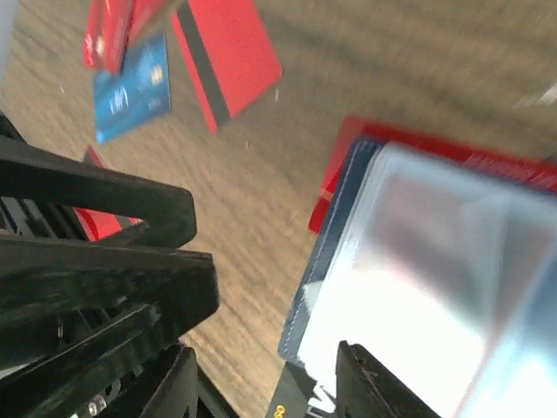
How far am I from the blue VIP card near x=131, y=98, measured at the fingertips, in inches? Round it.
9
What's the straight-line gap from fingertip to the red VIP card near x=231, y=57, in inches? Round it.
7
